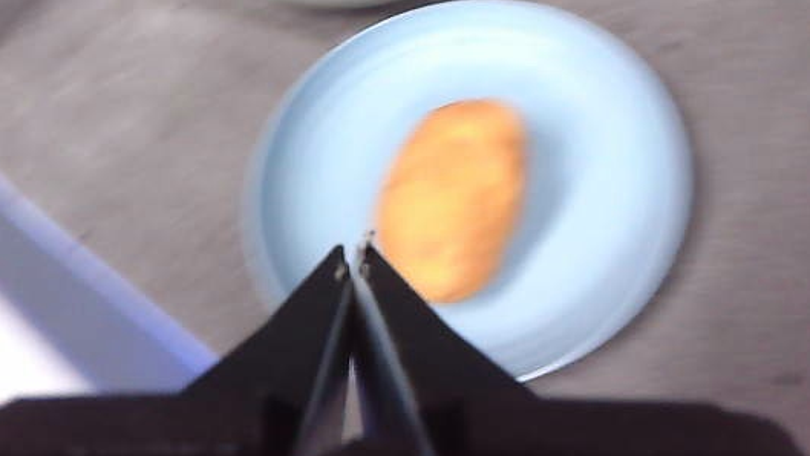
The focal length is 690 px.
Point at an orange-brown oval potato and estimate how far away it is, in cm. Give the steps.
Location: (455, 184)
Endpoints: (389, 173), (515, 221)
Apparent size = √((515 - 389)² + (221 - 173)²) = 135 px
Physical size ≈ 5.7 cm
Depth = focal length · physical size / apparent size = 690 · 5.7 / 135 = 29.1 cm
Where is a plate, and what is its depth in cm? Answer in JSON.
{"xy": [594, 242], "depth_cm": 31.2}
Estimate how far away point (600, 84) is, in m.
0.343
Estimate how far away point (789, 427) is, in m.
0.264
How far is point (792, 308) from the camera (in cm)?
28.4
